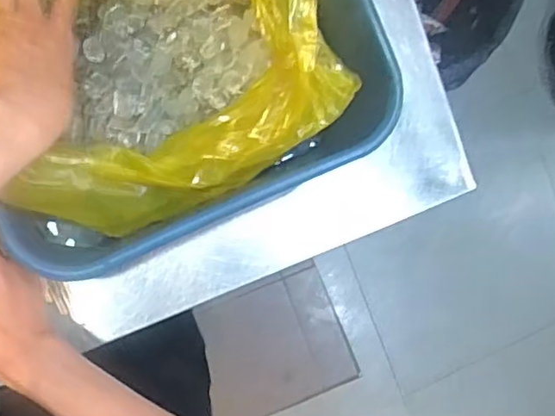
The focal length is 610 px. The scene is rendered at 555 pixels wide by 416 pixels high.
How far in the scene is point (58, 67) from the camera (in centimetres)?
45.5

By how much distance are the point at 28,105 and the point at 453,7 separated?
1088 millimetres

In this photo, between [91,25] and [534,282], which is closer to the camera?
[91,25]

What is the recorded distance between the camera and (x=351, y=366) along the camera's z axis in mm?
1518

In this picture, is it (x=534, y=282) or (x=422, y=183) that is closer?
(x=422, y=183)

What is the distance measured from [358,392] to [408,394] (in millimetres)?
129

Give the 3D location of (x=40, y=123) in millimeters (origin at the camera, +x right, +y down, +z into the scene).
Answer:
(-165, -58, 416)

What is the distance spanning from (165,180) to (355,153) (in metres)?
0.18

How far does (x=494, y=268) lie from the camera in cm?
168.4

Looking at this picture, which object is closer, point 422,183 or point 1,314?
point 1,314

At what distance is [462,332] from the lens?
1608mm

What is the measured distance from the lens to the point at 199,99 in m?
0.58

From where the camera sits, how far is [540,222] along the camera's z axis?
1.72 meters

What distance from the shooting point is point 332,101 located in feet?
1.54

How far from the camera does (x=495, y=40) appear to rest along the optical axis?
1.18 metres

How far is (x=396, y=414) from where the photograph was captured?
154.9 cm

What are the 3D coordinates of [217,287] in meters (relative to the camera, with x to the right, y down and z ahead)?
(-0.065, 0.086, 0.642)

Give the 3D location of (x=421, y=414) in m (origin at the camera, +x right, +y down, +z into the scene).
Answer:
(0.364, 0.533, 1.565)

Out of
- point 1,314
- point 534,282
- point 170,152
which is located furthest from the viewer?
point 534,282

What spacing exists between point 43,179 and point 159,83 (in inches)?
6.90

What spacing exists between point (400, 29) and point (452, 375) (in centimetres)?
114.7

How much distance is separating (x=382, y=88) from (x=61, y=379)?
36.5cm

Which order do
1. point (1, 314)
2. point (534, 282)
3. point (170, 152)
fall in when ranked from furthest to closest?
point (534, 282)
point (170, 152)
point (1, 314)
